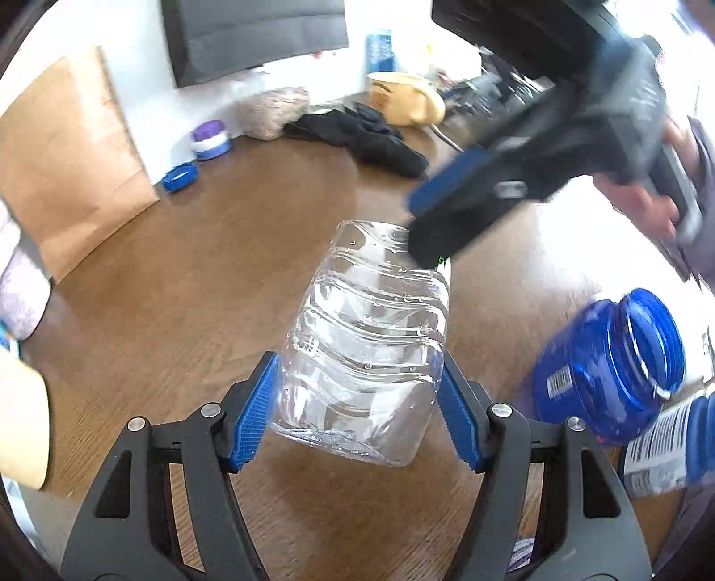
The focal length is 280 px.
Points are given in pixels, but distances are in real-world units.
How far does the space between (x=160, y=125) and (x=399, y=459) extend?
0.458 m

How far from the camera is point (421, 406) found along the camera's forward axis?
0.109m

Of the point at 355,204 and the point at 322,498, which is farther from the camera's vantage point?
the point at 355,204

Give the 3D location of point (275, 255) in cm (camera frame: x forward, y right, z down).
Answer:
(20.1, -6.3, -2.6)

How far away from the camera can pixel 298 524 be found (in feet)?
0.319

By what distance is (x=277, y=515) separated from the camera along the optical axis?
10.0cm

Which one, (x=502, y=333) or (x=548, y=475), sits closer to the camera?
(x=548, y=475)

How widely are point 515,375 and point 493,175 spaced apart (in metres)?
0.123

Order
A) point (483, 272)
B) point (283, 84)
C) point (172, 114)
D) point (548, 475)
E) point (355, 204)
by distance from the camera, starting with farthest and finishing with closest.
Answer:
point (283, 84)
point (172, 114)
point (355, 204)
point (483, 272)
point (548, 475)

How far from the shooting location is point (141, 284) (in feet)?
0.625

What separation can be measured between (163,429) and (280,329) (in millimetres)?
102

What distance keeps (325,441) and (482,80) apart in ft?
1.653

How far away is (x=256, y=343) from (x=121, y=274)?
18.7 centimetres

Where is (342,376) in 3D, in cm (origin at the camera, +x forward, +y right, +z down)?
(11.8, -0.7, 3.8)

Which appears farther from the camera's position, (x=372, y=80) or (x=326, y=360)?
(x=372, y=80)

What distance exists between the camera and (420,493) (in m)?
0.106

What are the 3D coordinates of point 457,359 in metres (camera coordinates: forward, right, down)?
(0.147, 0.056, 0.040)

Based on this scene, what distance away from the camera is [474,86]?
324 millimetres

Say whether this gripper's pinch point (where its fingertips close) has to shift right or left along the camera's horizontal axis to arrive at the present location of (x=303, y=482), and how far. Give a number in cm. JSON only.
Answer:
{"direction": "left", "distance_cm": 2.7}

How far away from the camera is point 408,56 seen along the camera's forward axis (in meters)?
0.477

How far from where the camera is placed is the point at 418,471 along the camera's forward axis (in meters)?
0.114

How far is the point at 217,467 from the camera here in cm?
5.2

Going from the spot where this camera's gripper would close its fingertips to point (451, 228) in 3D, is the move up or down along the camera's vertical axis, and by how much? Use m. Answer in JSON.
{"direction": "up", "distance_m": 0.053}

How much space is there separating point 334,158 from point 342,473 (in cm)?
29.7

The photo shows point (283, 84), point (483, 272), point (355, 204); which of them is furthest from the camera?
point (283, 84)

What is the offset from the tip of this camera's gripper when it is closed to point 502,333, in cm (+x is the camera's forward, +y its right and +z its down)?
(2.6, 9.1, -0.8)

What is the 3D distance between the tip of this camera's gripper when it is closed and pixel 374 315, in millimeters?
24
